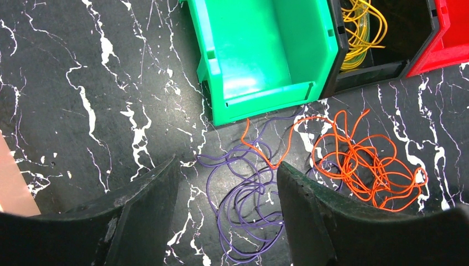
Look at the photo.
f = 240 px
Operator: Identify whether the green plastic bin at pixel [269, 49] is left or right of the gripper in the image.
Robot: right
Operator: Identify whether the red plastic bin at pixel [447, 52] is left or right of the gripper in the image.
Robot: right
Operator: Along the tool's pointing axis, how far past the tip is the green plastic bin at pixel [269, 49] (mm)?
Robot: 177 millimetres
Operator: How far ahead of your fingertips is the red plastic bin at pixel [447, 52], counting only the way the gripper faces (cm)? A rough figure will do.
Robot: 18 centimetres
